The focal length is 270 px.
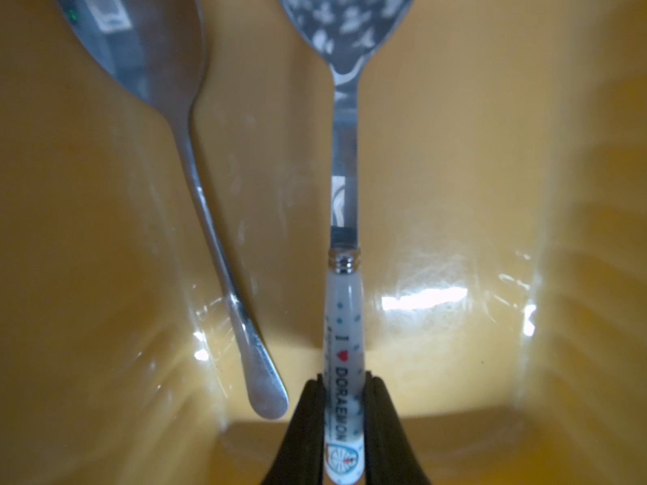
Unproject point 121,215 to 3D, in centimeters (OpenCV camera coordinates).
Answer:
(-6.2, -0.8, 8.6)

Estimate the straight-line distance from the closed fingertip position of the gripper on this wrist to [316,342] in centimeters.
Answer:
1.8

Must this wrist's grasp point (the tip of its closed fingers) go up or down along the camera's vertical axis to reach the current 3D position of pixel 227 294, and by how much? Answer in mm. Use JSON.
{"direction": "up", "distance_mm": 31}

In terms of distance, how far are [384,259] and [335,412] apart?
0.155 ft

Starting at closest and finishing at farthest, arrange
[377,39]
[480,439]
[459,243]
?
1. [377,39]
2. [459,243]
3. [480,439]

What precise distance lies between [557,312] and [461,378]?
0.043 meters

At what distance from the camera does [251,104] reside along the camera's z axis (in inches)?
3.14

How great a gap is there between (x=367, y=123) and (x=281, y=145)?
0.027 meters

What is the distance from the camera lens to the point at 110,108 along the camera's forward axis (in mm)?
80

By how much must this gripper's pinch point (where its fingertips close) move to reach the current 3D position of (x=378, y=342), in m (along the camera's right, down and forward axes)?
(0.016, -0.012, 0.009)

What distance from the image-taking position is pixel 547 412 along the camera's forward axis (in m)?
0.103

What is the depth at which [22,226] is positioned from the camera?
6.5 cm

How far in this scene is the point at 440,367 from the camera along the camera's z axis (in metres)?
0.108

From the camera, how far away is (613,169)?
0.070 m

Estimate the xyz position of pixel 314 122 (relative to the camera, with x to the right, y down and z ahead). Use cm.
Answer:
(-0.2, -3.3, 8.0)

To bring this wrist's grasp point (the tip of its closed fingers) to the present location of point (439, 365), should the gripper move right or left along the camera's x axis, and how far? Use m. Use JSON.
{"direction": "right", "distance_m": 0.041}

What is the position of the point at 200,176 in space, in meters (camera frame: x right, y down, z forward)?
(-0.039, -0.020, 0.089)

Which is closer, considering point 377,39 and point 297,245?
point 377,39

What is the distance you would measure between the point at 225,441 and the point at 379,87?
0.147 meters

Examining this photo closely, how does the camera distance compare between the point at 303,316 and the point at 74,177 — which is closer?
the point at 74,177

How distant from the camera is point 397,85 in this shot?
0.075 metres

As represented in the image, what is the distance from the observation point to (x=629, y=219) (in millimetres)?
69

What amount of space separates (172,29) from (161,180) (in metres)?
0.041

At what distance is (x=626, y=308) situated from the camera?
0.238 feet

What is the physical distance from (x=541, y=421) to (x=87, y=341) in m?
0.159

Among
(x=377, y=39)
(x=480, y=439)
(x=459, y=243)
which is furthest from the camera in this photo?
(x=480, y=439)
